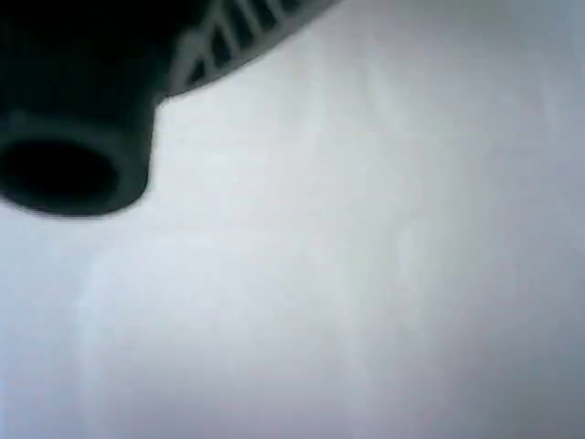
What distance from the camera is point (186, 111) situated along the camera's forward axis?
189 millimetres

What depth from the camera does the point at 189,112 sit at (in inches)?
7.44

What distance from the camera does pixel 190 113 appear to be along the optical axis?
0.19 m

